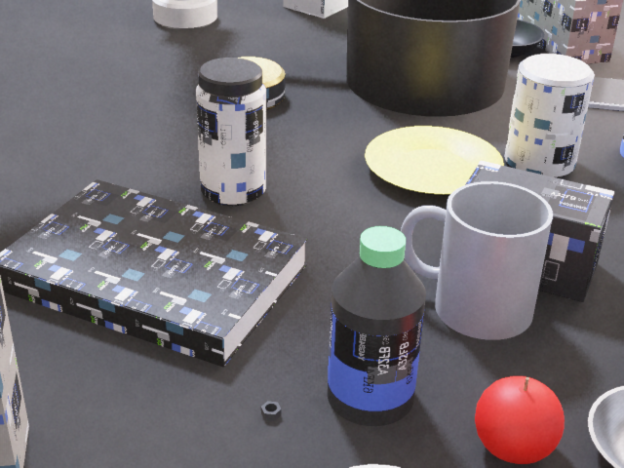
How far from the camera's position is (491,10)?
1.182 m

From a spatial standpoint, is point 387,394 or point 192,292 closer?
point 387,394

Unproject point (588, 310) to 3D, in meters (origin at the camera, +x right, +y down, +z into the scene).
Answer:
(0.232, 0.064, 0.805)

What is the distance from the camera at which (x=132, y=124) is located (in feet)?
3.492

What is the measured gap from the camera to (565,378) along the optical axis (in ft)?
2.405

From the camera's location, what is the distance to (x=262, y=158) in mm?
914

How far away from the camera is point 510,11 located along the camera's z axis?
42.01 inches

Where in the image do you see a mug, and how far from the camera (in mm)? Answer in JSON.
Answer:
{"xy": [487, 263], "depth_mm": 730}

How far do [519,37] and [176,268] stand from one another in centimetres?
68.9

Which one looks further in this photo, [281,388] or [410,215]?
[410,215]

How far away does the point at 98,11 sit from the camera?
134.7 centimetres

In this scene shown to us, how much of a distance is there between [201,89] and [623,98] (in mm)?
535

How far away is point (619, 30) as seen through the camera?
1.336 meters

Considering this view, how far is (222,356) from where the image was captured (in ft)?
2.389

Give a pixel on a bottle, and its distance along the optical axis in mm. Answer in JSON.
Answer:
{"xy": [375, 332], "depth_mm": 638}

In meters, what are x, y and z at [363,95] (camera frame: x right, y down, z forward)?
(0.060, -0.164, 1.129)

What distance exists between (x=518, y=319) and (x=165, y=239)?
304 millimetres

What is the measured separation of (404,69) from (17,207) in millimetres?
445

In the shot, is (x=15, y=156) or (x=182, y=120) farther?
(x=182, y=120)
